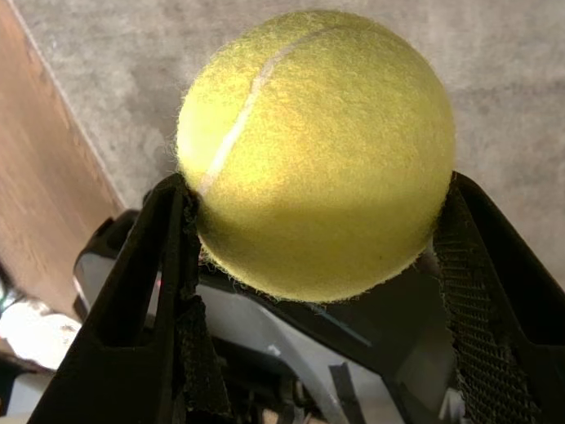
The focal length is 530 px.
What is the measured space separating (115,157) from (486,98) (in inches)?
23.60

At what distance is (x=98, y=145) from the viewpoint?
2.894 ft

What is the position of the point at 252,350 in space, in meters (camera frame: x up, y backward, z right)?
(-0.142, -0.552, -0.031)

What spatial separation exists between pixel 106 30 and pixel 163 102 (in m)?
0.119

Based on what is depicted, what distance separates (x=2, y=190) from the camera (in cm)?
118.4

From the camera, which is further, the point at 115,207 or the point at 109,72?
the point at 115,207

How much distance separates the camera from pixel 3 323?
161.1 cm

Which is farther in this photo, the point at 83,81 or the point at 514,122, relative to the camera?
the point at 83,81

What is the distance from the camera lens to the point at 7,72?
0.865 metres

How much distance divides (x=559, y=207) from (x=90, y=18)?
2.033 ft

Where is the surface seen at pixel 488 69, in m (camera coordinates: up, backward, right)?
(0.137, -0.506, 0.196)

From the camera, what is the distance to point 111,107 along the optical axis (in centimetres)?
79.6

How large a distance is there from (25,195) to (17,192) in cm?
2.3

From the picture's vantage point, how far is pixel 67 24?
720 millimetres

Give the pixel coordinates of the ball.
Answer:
(315, 153)

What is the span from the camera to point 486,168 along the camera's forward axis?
57.9 cm

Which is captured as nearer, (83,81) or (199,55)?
(199,55)

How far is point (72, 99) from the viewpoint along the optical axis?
82.7 cm
